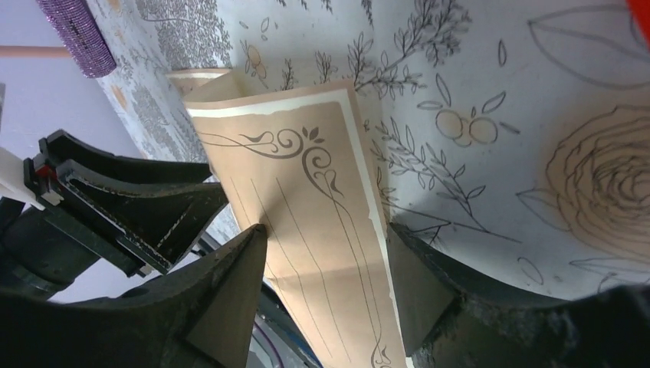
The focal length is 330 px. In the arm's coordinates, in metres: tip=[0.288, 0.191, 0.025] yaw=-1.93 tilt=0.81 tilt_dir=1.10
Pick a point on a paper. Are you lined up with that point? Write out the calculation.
Paper: at (278, 137)
Where the gripper would land if it went straight down: (326, 228)
Gap right in the picture ≈ -0.018 m
Gap up in the picture ≈ 0.043 m
Picture right, in the arm's axes = (cos(yaw), sin(yaw)) = (cos(-1.93), sin(-1.93)) = (-0.352, -0.936)
Picture up, in the arm's axes = (-sin(yaw), cos(yaw)) = (0.936, -0.352)
Move = gap right × picture right + gap up × picture up = -0.018 × (-0.352, -0.936) + 0.043 × (0.936, -0.352) = (0.047, 0.002) m
New position = tip + move = (0.288, 0.191) + (0.047, 0.002) = (0.335, 0.193) m
Length of the move = √(0.047² + 0.002²) = 0.047 m
Lined up (within 0.02 m)? 0.047 ≥ 0.02, so no
